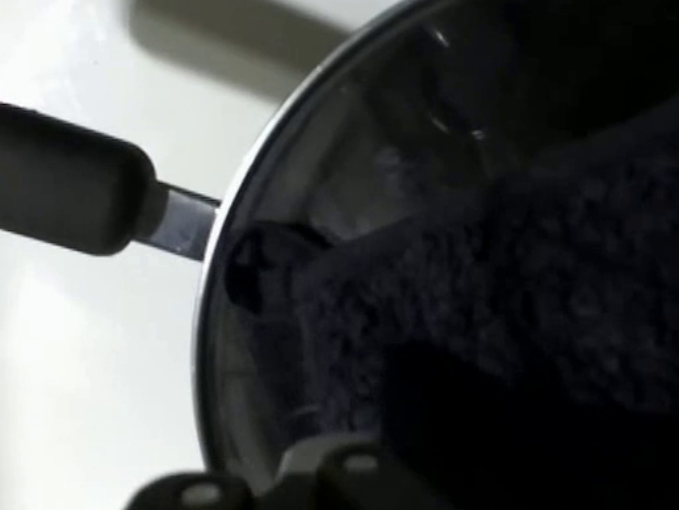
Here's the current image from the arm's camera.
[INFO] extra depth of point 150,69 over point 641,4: 0.155 metres
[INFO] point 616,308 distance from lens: 0.142 metres
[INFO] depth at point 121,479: 0.370 metres
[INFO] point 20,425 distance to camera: 0.374 metres
